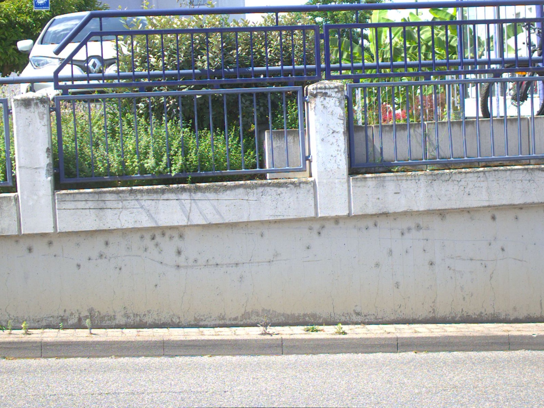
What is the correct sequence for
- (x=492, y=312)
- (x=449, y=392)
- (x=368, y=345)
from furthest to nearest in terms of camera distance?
(x=492, y=312)
(x=368, y=345)
(x=449, y=392)

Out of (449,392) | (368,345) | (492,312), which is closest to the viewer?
(449,392)

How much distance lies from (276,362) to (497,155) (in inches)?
115

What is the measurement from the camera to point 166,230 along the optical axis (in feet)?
32.9

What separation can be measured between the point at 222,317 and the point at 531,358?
269 centimetres

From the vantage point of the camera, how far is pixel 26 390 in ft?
27.1

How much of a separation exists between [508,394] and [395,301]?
222 cm

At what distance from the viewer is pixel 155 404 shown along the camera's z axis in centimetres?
782

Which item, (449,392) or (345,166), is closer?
(449,392)

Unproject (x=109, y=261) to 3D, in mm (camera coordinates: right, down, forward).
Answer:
(-1403, 497, 10091)

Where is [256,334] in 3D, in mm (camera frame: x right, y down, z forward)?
(-134, 1128, 10121)

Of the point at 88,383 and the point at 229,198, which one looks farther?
the point at 229,198

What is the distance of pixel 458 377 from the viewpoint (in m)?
8.94

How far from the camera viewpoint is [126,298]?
10.1 m

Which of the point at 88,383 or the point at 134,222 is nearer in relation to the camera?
the point at 88,383

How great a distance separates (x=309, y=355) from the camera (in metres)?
9.87

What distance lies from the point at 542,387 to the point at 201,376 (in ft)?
8.38

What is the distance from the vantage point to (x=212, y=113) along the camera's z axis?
35.7 ft

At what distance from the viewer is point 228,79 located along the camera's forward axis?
34.5 feet

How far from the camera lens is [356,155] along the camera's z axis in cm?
1028

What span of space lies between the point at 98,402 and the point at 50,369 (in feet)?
4.59

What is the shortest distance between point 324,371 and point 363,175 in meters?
2.06

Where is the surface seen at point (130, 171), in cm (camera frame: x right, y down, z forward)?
(-123, -28, 1009)
